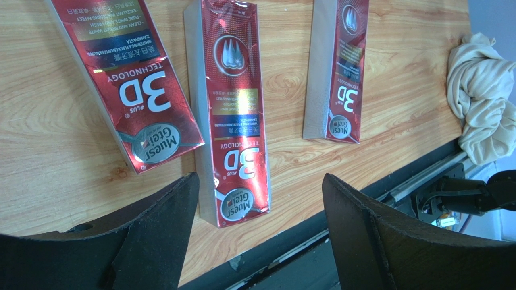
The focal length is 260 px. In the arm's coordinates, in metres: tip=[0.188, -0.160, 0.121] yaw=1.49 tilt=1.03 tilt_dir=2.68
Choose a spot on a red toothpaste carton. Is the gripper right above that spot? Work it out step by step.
Red toothpaste carton: at (111, 37)
Spot straight below the gripper: (210, 173)
Offset right in the picture ≈ -0.074 m
Offset up in the picture ≈ 0.094 m
Picture right, in the arm's axes = (cos(yaw), sin(yaw)) = (cos(1.49), sin(1.49)) = (0.081, 0.997)
Picture up, in the arm's axes = (-sin(yaw), cos(yaw)) = (-0.997, 0.081)
Move = offset right * picture right + offset up * picture up = -0.074 * (0.081, 0.997) + 0.094 * (-0.997, 0.081) = (-0.100, -0.066) m
New position = tip + move = (0.188, -0.160) + (-0.100, -0.066) = (0.088, -0.226) m
Distance to move = sqrt((-0.100)^2 + (-0.066)^2) = 0.120 m
Lined up (within 0.02 m)? 0.120 >= 0.02, so no
